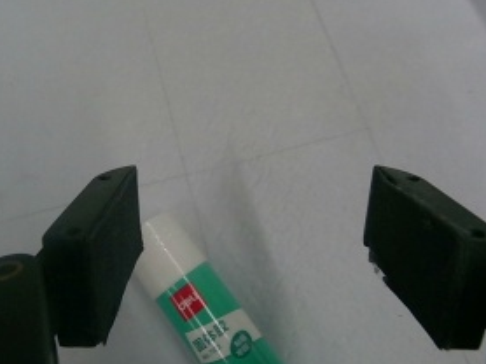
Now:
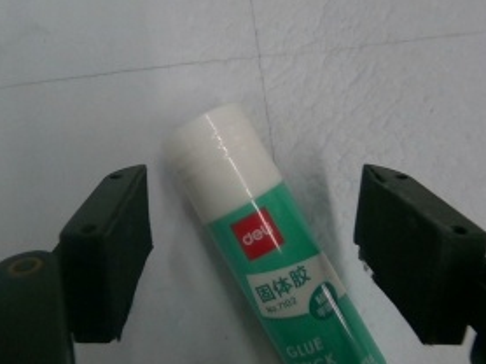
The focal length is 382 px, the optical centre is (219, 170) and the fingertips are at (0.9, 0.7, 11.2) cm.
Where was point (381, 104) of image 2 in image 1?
[278, 195]
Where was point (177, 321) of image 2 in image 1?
out of view
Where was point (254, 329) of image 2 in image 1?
out of view
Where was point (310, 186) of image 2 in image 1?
[234, 263]
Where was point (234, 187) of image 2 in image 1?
[170, 269]
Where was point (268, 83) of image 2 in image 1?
[195, 192]
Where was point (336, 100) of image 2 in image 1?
[245, 197]
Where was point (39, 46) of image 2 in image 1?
[30, 188]
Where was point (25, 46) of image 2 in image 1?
[20, 189]
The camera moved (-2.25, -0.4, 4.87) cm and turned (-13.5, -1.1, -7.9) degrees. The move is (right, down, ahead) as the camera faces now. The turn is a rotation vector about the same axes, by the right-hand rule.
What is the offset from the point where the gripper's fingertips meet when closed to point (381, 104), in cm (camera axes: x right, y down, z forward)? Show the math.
Same point in image 1: (278, 195)
Lens distortion: small
Corrected for the turn = (278, 195) rotated by (13.5, 1.1, 7.9) degrees = (288, 113)
Parallax in x = 288 − 381 = -93 px
Pixels from centre = 288 − 219 = 69 px
Depth = (focal length × move right − pixels from centre × move ahead) ÷ parallax = (382 × (-2.25) − 69 × 4.87) ÷ (-93) = (-859.5 − 336.03) ÷ (-93) = -1195.53 ÷ (-93) = 12.9 cm
Right of the camera = (x − centre x) × depth ÷ focal length = (381 − 219) × 12.9 ÷ 382 = 5.5 cm
Down from the camera = (y − centre y) × depth ÷ focal length = (104 − 170) × 12.9 ÷ 382 = -2.2 cm
From the fingertips = (right, down, depth) − fingertips = (5.5, -2.2, 12.9) − (0.9, 0.7, 11.2) = (4.6, -2.9, 1.7) cm
Is that point where the fingertips would close? no
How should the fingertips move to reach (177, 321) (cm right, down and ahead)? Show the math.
Same point in image 1: out of view, so can't triangulate
Depth by eye ≈ 12.1 cm
Right of the camera = (x − centre x) × depth ÷ focal length = (177 − 219) × 12.1 ÷ 382 = -1.3 cm
Down from the camera = (y − centre y) × depth ÷ focal length = (321 − 170) × 12.1 ÷ 382 = 4.8 cm
From the fingertips = (right, down, depth) − fingertips = (-1.3, 4.8, 12.1) − (0.9, 0.7, 11.2) = (-2.2, 4.1, 0.9) cm
Is that point where the fingertips would close? no
